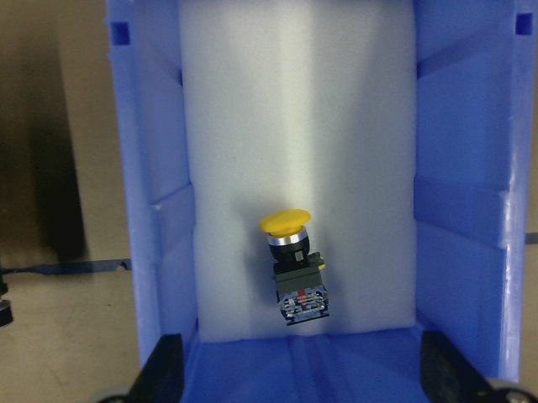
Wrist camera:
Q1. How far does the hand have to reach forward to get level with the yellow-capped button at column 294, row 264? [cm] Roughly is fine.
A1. 12 cm

